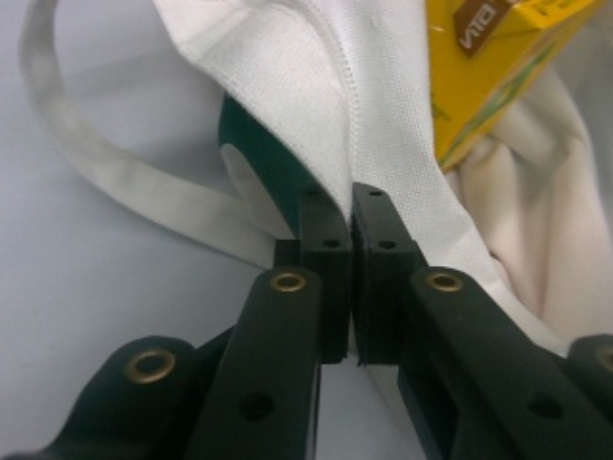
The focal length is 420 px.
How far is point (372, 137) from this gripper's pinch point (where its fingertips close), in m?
0.030

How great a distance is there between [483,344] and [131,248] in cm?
14.7

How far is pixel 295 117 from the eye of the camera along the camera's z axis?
3.85 inches

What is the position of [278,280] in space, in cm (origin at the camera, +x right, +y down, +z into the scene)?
(-0.5, 1.0, 7.9)

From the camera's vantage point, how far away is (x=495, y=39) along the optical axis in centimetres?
13.1

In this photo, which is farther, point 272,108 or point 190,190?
point 190,190

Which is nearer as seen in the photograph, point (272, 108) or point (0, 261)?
point (272, 108)

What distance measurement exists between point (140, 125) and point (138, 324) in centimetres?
9.8

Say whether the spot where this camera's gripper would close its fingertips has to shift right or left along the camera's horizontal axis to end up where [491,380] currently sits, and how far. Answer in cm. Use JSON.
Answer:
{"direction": "right", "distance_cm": 1.8}

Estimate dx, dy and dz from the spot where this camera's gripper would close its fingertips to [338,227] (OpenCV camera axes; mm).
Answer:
(1, 4, -14)

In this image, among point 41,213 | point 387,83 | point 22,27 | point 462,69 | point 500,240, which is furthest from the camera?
point 22,27

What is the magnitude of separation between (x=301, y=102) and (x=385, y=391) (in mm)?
119

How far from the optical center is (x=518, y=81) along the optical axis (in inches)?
6.40

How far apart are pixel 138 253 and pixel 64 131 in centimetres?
5.8

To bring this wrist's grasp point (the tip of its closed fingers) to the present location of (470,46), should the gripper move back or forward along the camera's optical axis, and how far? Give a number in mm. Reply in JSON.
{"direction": "forward", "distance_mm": 30}

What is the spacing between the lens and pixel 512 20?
0.126 meters

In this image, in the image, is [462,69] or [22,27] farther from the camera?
[22,27]

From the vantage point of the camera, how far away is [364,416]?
0.521ft

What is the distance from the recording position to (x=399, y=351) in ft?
0.283

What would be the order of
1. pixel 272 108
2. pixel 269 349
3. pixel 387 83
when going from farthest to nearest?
pixel 387 83
pixel 272 108
pixel 269 349

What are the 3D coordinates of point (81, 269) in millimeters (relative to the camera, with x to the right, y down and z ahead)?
(-87, 15, 162)

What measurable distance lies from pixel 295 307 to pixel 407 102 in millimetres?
76

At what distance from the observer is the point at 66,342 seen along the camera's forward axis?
14.8 centimetres

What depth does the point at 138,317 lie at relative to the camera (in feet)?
0.518

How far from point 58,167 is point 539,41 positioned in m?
0.192

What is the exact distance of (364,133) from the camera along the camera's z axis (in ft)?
0.399

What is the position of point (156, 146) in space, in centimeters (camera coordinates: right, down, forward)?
(-7.1, -3.9, 19.7)
